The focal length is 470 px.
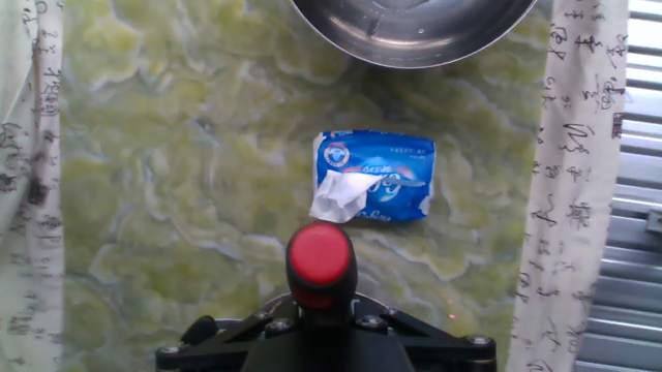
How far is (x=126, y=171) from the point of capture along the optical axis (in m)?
0.611

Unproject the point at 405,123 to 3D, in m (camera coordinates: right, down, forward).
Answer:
(0.090, -0.073, 0.587)

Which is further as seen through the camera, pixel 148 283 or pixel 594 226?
pixel 148 283

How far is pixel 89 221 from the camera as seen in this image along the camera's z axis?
24.41 inches

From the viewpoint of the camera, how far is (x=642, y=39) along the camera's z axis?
56.6cm

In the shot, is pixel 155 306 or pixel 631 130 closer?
pixel 631 130

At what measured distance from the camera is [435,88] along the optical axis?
1.905 feet

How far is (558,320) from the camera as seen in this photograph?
1.964ft

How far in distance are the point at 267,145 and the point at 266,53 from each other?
0.378 ft

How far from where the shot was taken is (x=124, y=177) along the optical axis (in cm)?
61.2

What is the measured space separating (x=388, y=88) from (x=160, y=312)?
1.387ft

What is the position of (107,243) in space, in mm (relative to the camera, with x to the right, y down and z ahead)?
(-301, 82, 623)

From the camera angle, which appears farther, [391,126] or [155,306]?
[155,306]

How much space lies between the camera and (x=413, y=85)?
582 millimetres

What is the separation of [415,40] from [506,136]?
0.167m

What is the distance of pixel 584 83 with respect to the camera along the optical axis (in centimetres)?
54.5

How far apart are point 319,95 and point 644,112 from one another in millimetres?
401

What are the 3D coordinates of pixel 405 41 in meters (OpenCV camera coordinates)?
(0.082, -0.160, 0.537)

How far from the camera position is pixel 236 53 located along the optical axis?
23.24 inches

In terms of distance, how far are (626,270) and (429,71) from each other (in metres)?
0.355

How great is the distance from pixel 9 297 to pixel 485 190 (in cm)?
65.0
